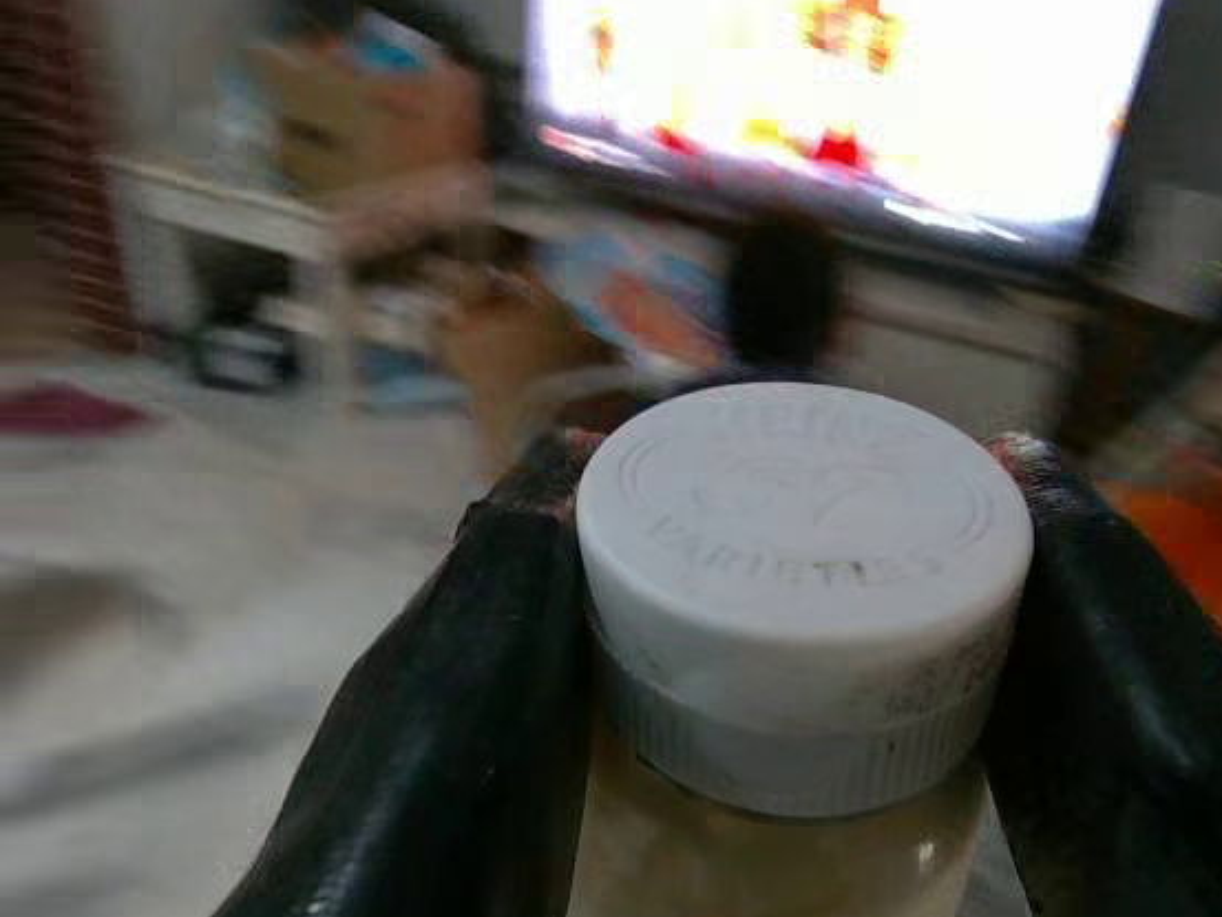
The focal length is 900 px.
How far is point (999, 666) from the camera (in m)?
0.069
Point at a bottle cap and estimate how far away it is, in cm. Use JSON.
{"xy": [807, 553], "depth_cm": 6.6}
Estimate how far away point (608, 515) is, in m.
0.069
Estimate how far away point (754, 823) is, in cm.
7.1
